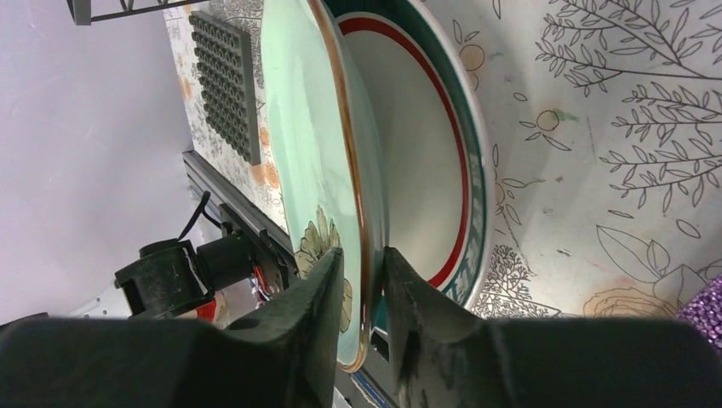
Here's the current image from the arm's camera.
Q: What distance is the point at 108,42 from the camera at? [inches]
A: roughly 21.6 in
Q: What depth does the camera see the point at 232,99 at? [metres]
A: roughly 0.371 m
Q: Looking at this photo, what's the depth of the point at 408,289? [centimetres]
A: roughly 9.6 cm
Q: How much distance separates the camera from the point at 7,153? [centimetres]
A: roughly 53.1 cm
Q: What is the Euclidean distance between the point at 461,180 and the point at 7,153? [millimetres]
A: roughly 674 mm
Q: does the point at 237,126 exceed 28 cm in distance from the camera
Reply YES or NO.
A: YES
